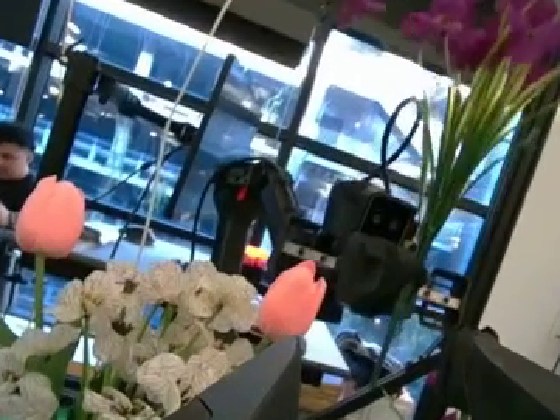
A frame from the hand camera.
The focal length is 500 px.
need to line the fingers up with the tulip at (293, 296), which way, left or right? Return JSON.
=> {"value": "left"}
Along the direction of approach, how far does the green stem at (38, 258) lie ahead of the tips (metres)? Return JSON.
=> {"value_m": 0.18}
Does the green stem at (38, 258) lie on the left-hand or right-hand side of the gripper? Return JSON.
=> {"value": "left"}
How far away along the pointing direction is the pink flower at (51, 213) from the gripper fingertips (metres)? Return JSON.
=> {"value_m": 0.19}
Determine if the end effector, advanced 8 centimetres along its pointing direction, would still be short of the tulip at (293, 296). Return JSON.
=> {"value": true}
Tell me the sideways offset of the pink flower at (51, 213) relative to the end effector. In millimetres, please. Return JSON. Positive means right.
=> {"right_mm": -181}
